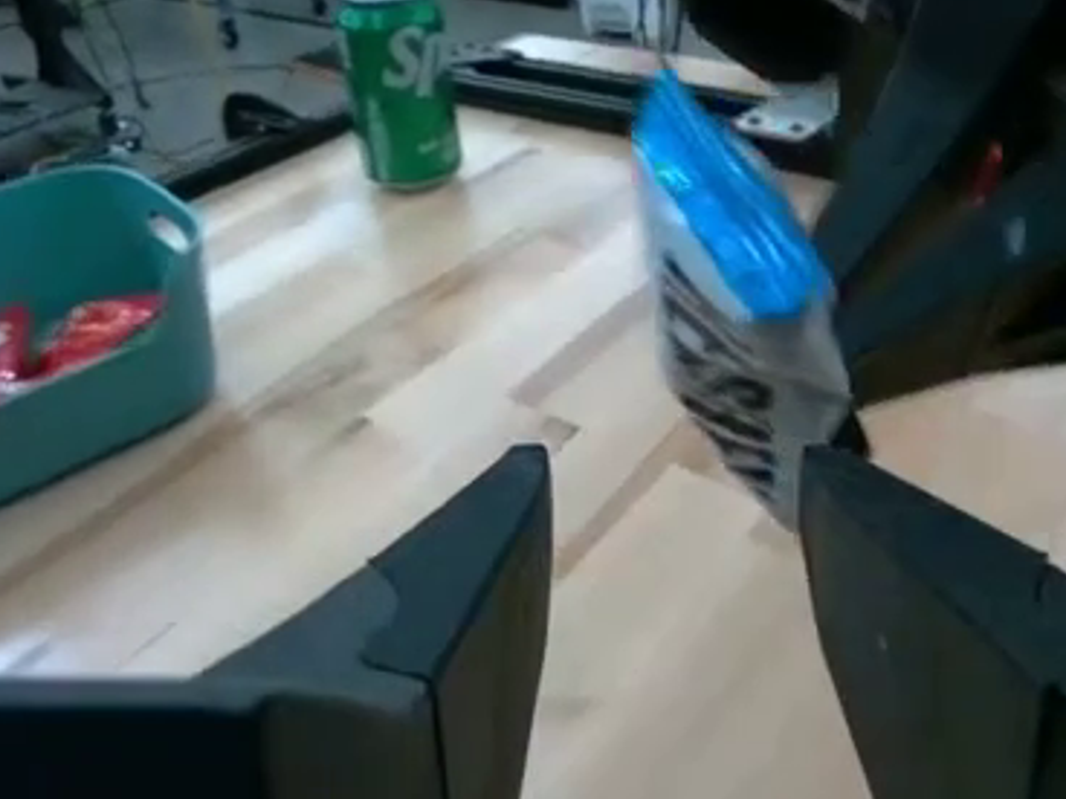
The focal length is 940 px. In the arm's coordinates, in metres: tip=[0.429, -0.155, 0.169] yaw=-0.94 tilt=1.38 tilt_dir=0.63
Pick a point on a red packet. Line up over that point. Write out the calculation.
Red packet: pixel (105, 322)
Where the gripper would land: (680, 484)
Error right in the image ≈ -0.234 m
Error up in the image ≈ 0.283 m
Image right, in the arm's axes = (cos(yaw), sin(yaw)) = (cos(-0.94), sin(-0.94)) = (0.590, -0.808)
Image up, in the arm's axes = (-sin(yaw), cos(yaw)) = (0.808, 0.590)
Move = error right * image right + error up * image up = -0.234 * (0.590, -0.808) + 0.283 * (0.808, 0.590) = (0.091, 0.356) m
Target = tip + move = (0.429, -0.155) + (0.091, 0.356) = (0.520, 0.201) m
Distance to move = sqrt(0.091^2 + 0.356^2) = 0.367 m
Lined up to begin with (within 0.02 m)? 0.367 >= 0.02, so no
